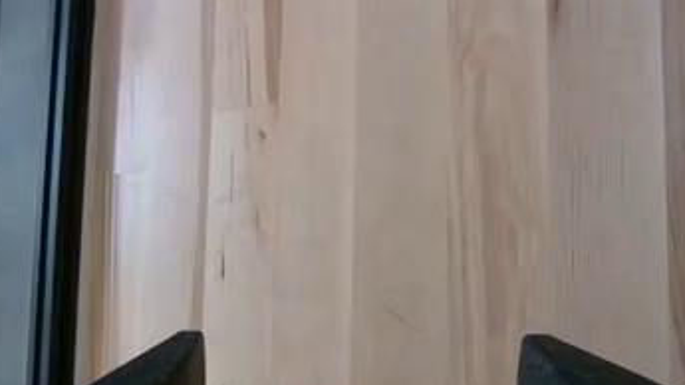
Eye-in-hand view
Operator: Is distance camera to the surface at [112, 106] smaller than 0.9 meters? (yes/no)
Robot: yes
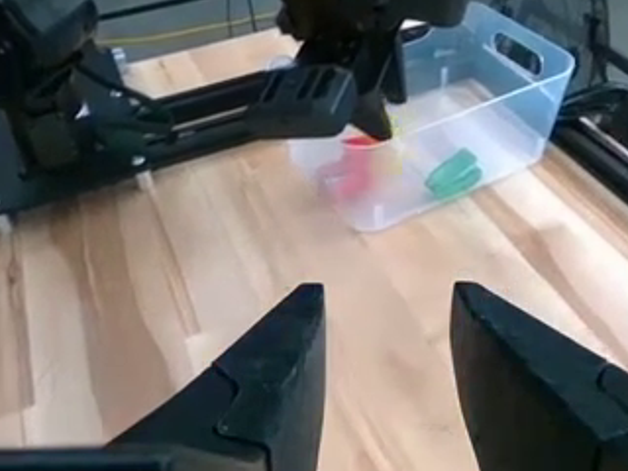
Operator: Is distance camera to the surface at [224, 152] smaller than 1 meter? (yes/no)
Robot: yes
